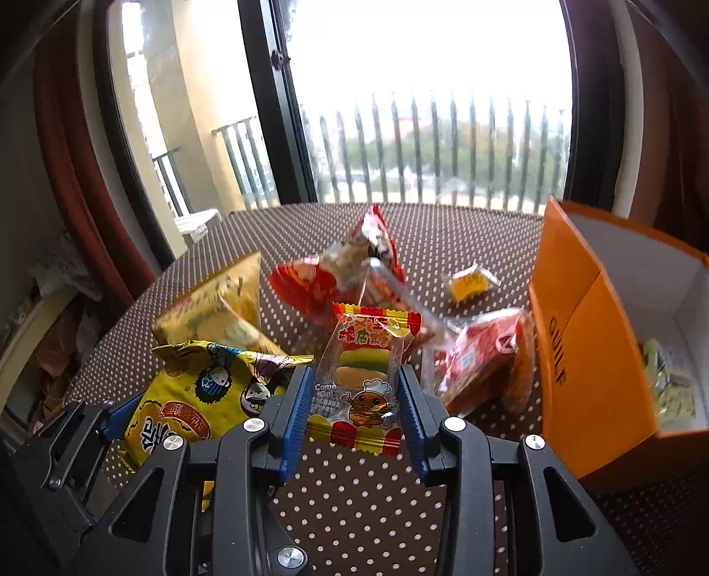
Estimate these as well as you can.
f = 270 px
(1) Do you think the small yellow sweet @ (472,282) or the small burger-gummy packet @ (361,377) is closer to the camera?
Solution: The small burger-gummy packet
(2) Point (280,521) and the big yellow bag @ (213,306): how much farther off is the second one? Use millimeters.
Solution: 58 mm
(3) Quick one: depth of the red bag @ (310,284)? Use millimeters.
Solution: 248 mm
(4) Who's closer to the camera, the brown dotted tablecloth @ (364,492) or point (441,335)?
Solution: The brown dotted tablecloth @ (364,492)
(5) distance from the red bag @ (310,284) to the big yellow bag @ (213,306)? Use millimeters.
Solution: 90 mm
(6) At what distance from the camera does point (199,104) appear? Use millimeters.
Solution: 1477 mm
